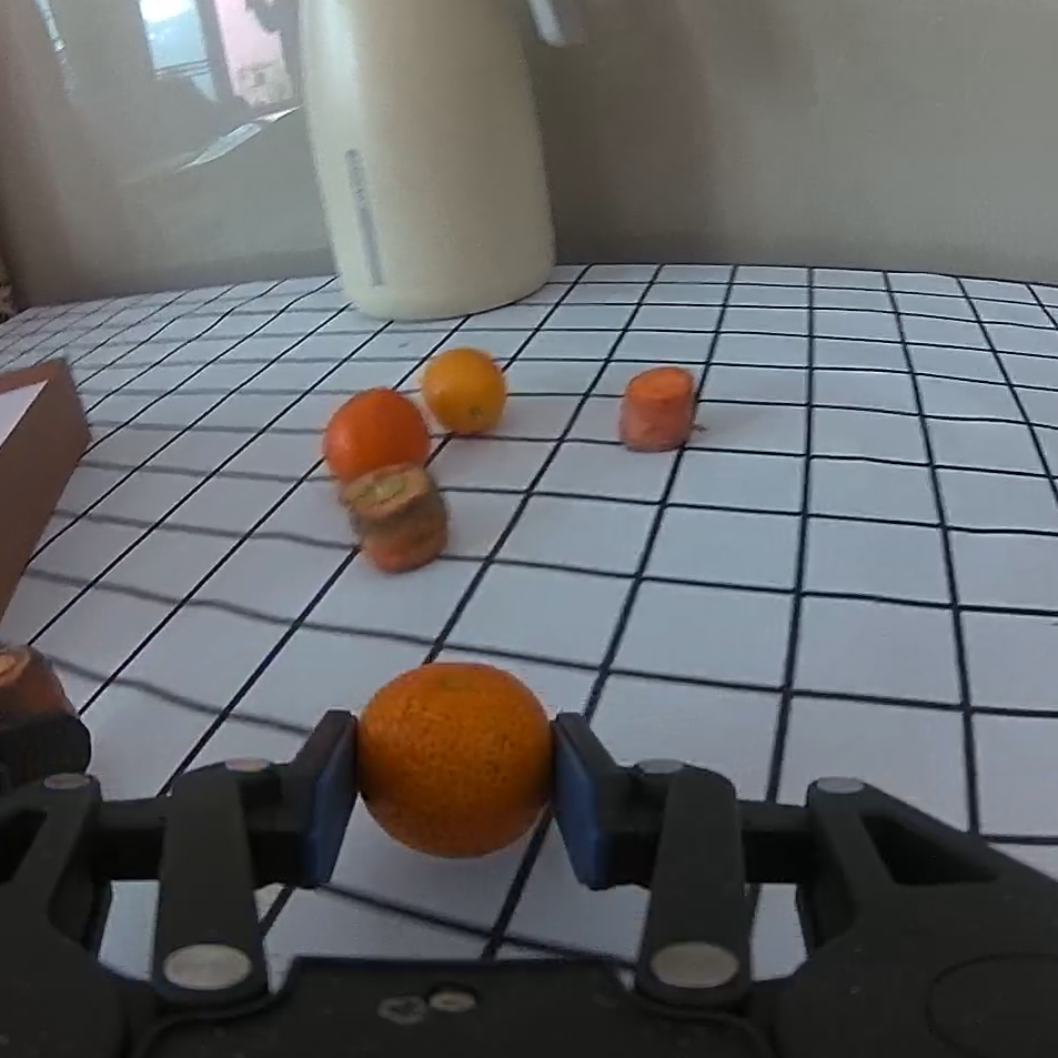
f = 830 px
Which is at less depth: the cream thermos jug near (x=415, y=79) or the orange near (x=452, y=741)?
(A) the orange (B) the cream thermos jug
(A) the orange
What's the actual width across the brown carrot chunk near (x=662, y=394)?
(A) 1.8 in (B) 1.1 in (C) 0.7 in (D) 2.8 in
(B) 1.1 in
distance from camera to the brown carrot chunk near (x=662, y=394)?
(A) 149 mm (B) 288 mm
(B) 288 mm
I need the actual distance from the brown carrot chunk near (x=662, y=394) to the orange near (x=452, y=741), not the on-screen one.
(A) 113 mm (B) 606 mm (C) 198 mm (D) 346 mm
(C) 198 mm
